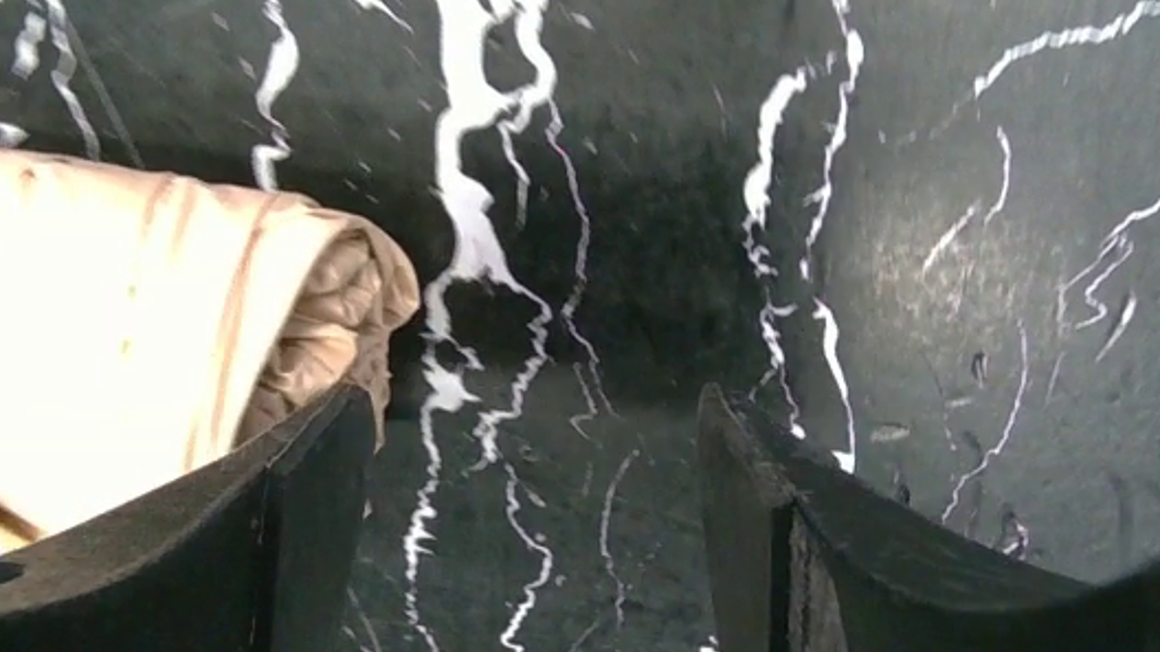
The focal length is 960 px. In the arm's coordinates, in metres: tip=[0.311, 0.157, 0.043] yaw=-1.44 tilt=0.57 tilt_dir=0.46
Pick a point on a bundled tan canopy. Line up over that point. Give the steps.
Bundled tan canopy: pixel (23, 326)
Where the gripper would land: (568, 331)
Error right in the image: about -0.079 m
Error up in the image: about 0.012 m
Image right, in the arm's axes = (cos(yaw), sin(yaw)) = (cos(-1.44), sin(-1.44)) = (0.130, -0.991)
Image up, in the arm's axes = (-sin(yaw), cos(yaw)) = (0.991, 0.130)
Move = error right * image right + error up * image up = -0.079 * (0.130, -0.991) + 0.012 * (0.991, 0.130) = (0.002, 0.080) m
Target = tip + move = (0.311, 0.157) + (0.002, 0.080) = (0.313, 0.237) m
Distance to move = sqrt(0.002^2 + 0.080^2) = 0.080 m
Lined up to begin with (within 0.02 m)? 0.080 >= 0.02, so no
